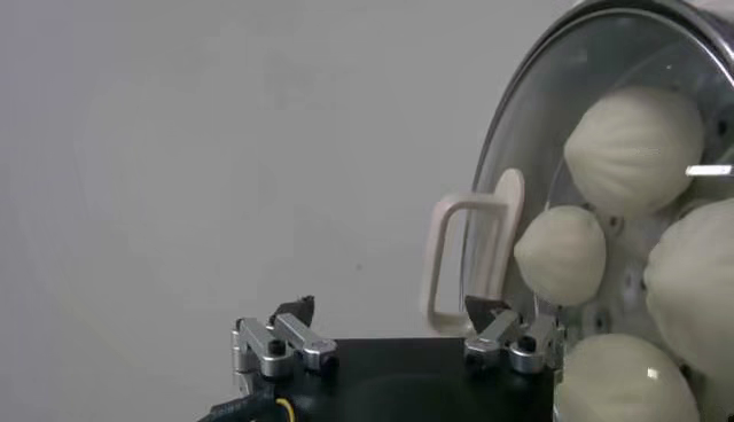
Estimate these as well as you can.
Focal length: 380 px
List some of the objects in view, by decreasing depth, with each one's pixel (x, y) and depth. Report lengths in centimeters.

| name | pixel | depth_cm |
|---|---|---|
| white steamed bun | [561, 255] | 26.9 |
| clear steamer pot | [599, 48] | 23.8 |
| white steamed bun | [630, 154] | 21.0 |
| white steamed bun | [613, 377] | 19.8 |
| white steamed bun | [689, 274] | 14.7 |

